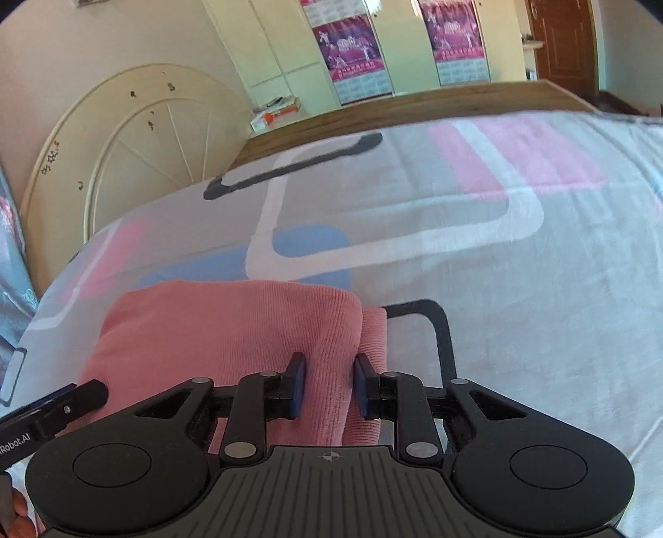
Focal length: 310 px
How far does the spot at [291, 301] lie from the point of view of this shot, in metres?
About 0.155 metres.
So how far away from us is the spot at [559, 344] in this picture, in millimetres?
Looks like 135 millimetres.
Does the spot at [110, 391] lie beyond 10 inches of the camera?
No
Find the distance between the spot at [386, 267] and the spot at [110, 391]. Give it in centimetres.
Roughly 20.1 centimetres.
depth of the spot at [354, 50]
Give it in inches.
It's 64.9 inches away.
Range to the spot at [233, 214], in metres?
0.332 metres.
